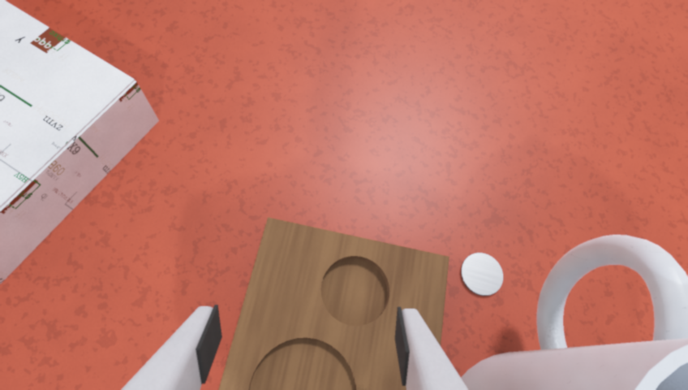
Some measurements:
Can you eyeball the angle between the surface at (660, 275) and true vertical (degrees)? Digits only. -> 33
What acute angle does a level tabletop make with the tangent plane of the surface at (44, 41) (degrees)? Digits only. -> 0
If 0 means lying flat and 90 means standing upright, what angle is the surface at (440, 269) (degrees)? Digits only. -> 0
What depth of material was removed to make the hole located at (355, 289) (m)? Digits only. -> 0.006
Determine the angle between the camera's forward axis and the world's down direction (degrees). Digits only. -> 23
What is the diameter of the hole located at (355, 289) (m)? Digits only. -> 0.031
